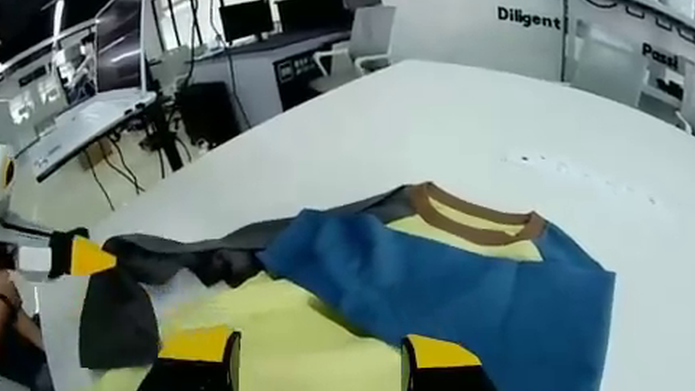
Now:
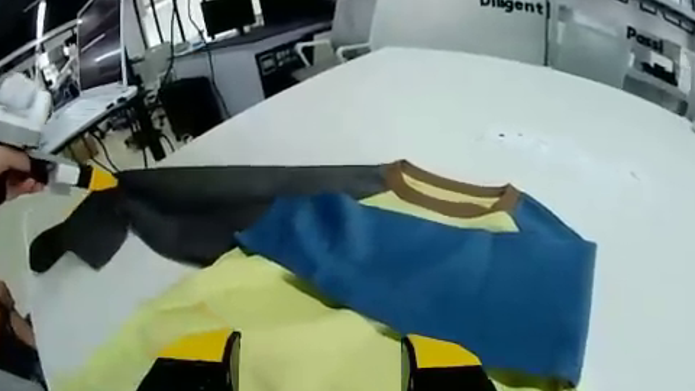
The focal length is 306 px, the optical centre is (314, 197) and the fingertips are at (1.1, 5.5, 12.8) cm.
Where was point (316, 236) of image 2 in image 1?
[342, 261]
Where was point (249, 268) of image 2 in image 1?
[275, 292]
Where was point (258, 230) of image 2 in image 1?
[282, 250]
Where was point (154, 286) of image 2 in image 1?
[174, 305]
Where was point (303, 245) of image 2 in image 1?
[329, 270]
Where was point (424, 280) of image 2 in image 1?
[450, 309]
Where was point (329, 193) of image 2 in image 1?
[356, 215]
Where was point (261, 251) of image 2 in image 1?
[287, 274]
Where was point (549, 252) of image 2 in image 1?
[571, 281]
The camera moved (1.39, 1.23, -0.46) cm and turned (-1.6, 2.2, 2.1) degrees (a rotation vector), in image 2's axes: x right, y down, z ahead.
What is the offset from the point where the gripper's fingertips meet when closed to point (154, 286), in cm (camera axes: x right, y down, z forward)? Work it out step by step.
In image 1: (174, 305)
Lens distortion: too large to triangulate
Depth ≈ 25.6 cm
Right of the camera ≈ -15.4 cm
Down from the camera ≈ 8.5 cm
From the fingertips = (right, down, depth) - fingertips = (-15.4, 8.5, 25.6) - (1.1, 5.5, 12.8) = (-16.5, 3.0, 12.8) cm
Is that point where the fingertips would close? no
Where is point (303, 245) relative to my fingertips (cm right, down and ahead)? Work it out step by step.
In image 1: (329, 270)
Lens distortion: small
Corrected for the turn = (329, 270) rotated by (1.6, -2.2, -2.1) degrees = (320, 261)
Parallax in x = 320 - 303 = 17 px
Pixels from centre = 320 - 314 = 6 px
Depth = (focal length * move right - pixels from centre * move ahead) / parallax = (306 * 1.39 - 6 * (-0.46)) / 17 = (425.34 - (-2.76)) / 17 = 428.1 / 17 = 25.2 cm
Right of the camera = (x - centre x) * depth / focal length = (303 - 314) * 25.2 / 306 = -0.9 cm
Down from the camera = (y - centre y) * depth / focal length = (245 - 197) * 25.2 / 306 = 4.0 cm
From the fingertips = (right, down, depth) - fingertips = (-0.9, 4.0, 25.2) - (1.1, 5.5, 12.8) = (-2.0, -1.5, 12.4) cm
Is that point where the fingertips would close? no
